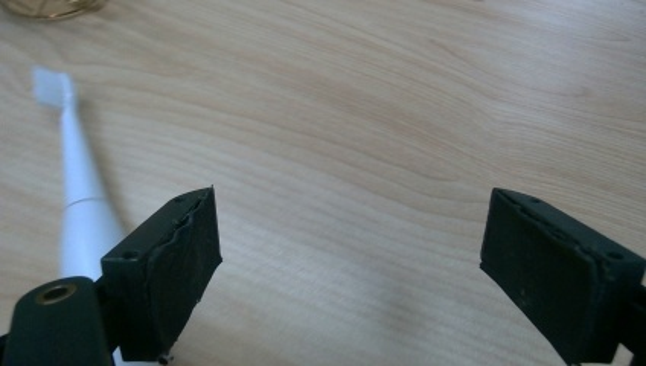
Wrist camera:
Looking at this photo, what's the depth of pixel 107,203? Answer: 0.136 metres
Find a toothbrush. Give the pixel, then the depth in m. Answer: 78,189, 0.133 metres
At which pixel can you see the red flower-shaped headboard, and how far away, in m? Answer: I can't find the red flower-shaped headboard in this picture.
